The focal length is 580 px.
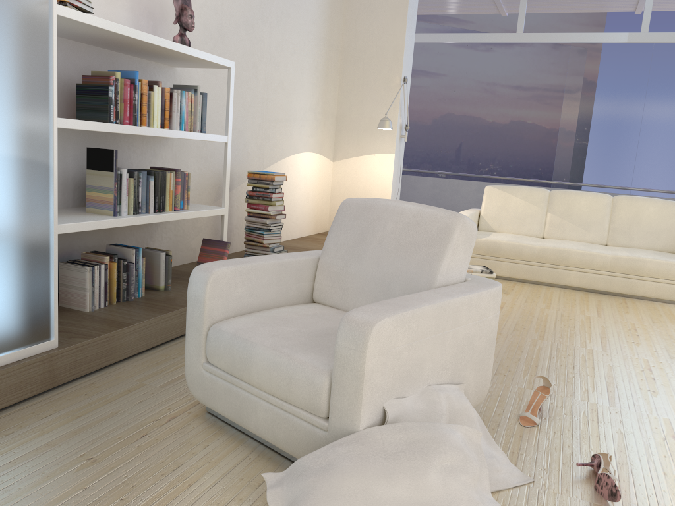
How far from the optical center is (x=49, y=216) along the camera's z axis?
228 centimetres

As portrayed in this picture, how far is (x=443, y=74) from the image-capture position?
515 inches

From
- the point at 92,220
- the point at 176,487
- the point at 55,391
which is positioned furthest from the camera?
the point at 92,220

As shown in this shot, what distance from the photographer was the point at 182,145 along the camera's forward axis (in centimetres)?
405

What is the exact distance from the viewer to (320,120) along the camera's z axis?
6.08 metres

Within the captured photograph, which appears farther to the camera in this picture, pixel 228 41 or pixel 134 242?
pixel 228 41

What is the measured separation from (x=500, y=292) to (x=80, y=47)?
2525 millimetres

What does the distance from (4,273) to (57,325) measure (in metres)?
0.34

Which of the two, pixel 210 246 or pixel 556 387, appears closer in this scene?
pixel 556 387

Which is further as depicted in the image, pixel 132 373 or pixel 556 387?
pixel 556 387

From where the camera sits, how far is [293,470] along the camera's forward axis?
167cm

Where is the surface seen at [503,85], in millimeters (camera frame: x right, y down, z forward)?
(3847, -3878, 13566)

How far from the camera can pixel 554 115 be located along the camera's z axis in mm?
14123

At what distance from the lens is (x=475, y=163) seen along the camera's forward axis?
13715 mm

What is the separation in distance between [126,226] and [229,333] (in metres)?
1.84

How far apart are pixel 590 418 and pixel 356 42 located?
487 cm

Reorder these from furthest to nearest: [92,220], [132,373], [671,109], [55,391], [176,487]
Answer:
[671,109]
[92,220]
[132,373]
[55,391]
[176,487]

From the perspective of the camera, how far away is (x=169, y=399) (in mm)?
2370

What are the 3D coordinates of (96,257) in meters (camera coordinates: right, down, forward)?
(-1.25, 0.02, 3.03)

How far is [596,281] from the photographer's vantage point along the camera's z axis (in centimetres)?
513

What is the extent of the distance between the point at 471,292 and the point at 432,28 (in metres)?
11.9

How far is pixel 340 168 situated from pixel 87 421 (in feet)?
15.6

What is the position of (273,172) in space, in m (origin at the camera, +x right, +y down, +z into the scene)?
(-0.48, -0.61, 4.42)
